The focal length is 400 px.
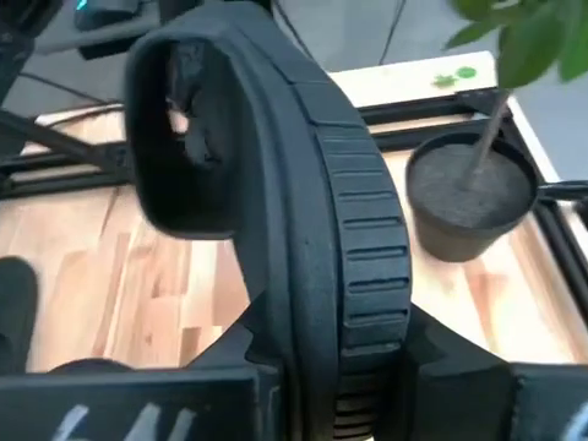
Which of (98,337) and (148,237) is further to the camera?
(148,237)

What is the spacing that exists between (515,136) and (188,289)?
447mm

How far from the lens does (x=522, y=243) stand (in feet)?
1.431

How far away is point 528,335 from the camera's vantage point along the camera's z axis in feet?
1.255

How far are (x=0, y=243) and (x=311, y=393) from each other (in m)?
0.630

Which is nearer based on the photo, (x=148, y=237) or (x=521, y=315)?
(x=521, y=315)

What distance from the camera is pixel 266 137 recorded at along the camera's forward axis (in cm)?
7.7

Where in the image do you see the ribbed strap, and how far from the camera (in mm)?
(348, 321), 66 mm

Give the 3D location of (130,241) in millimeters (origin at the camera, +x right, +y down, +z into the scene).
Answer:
(-214, 28, 515)

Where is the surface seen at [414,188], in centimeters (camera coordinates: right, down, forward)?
(11.7, -3.2, 38.8)

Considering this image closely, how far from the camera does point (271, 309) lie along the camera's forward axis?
68mm

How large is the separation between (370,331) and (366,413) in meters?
0.018

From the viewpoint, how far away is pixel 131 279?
1.582ft

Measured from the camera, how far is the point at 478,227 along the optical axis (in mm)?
355

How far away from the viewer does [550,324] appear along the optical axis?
38.5cm

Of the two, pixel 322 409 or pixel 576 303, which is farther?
pixel 576 303

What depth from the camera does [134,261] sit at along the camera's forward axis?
1.631 feet

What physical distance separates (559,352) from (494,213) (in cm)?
14.4
